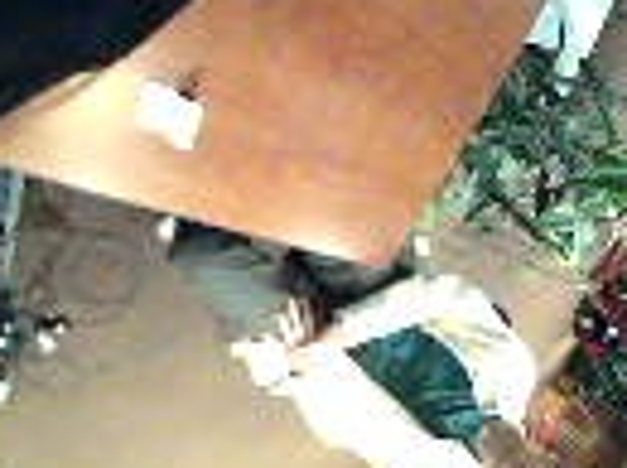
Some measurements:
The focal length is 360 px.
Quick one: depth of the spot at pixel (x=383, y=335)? Around 85.4 centimetres.
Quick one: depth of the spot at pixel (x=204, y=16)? Around 25.3 centimetres.
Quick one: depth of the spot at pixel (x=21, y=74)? Around 20.4 centimetres.
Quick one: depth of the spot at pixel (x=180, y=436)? Around 175.2 centimetres.
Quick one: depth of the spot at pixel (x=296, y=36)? Around 29.4 centimetres.
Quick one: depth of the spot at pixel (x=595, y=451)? Around 479.5 centimetres.
